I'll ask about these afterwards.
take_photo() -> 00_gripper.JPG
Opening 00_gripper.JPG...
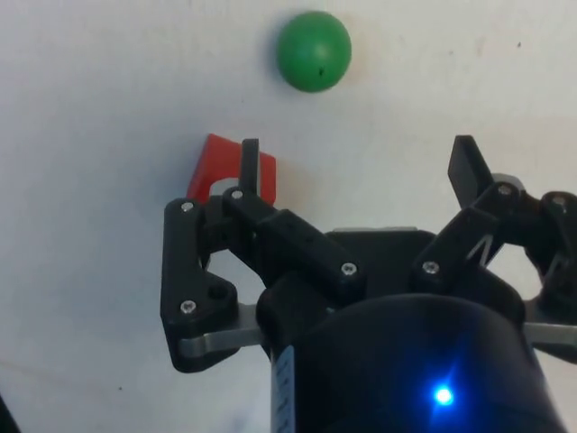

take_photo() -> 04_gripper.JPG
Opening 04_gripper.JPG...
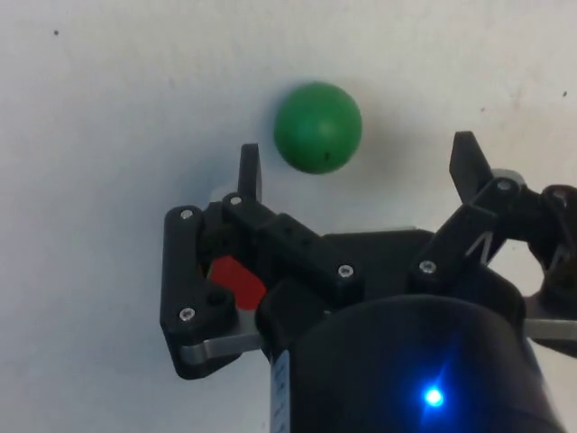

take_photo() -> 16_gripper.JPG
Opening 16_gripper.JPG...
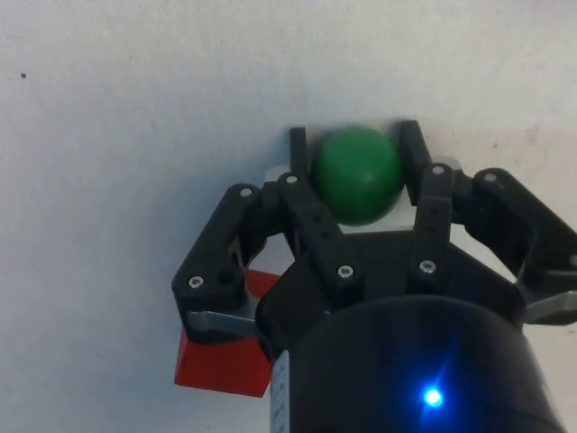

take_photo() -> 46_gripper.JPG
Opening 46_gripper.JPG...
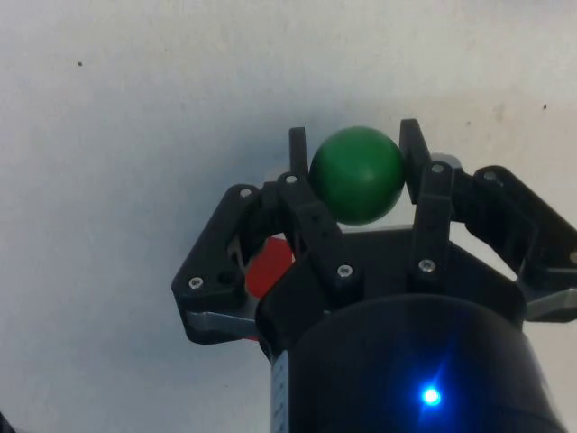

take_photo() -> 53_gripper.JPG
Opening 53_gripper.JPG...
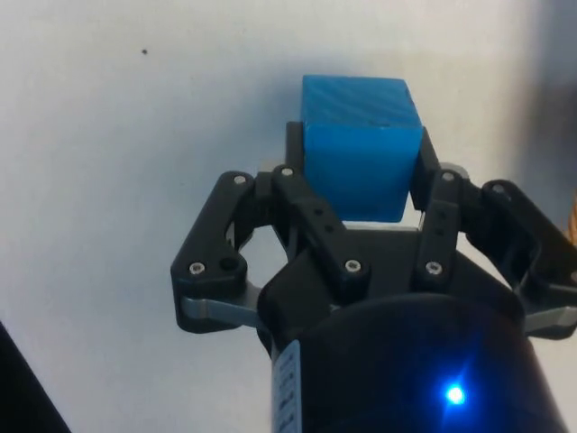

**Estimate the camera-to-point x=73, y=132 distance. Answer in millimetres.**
~332 mm

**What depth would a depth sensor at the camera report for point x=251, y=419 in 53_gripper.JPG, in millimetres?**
~519 mm

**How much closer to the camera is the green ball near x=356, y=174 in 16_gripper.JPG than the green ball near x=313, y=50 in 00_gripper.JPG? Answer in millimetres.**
74 mm

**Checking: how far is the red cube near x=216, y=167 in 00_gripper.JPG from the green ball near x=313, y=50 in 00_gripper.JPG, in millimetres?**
~95 mm

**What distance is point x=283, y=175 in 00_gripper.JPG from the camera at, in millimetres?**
~398 mm

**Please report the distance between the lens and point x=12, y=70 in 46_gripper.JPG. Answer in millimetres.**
~297 mm

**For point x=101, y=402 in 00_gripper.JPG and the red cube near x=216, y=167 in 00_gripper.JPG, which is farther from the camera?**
Point x=101, y=402 in 00_gripper.JPG

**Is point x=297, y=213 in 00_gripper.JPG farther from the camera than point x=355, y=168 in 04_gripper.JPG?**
Yes

